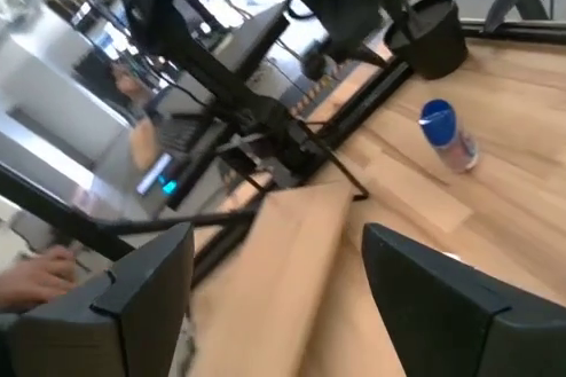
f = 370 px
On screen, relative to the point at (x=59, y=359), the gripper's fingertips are higher.
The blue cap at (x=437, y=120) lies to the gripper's right.
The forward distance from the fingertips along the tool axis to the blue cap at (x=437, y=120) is 14in.
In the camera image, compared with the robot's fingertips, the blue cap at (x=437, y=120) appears higher.
